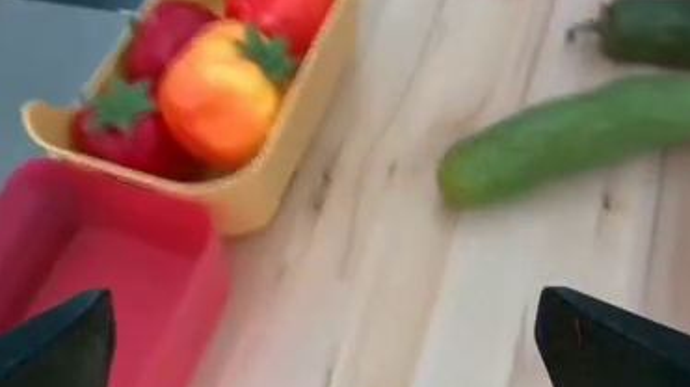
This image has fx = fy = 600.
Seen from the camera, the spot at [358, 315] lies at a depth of 32 cm.
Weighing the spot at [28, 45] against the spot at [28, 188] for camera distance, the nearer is the spot at [28, 188].
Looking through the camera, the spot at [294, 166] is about 37 cm away.
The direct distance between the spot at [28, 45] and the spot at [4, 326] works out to 160 cm.
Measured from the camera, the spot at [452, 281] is 33 cm away.
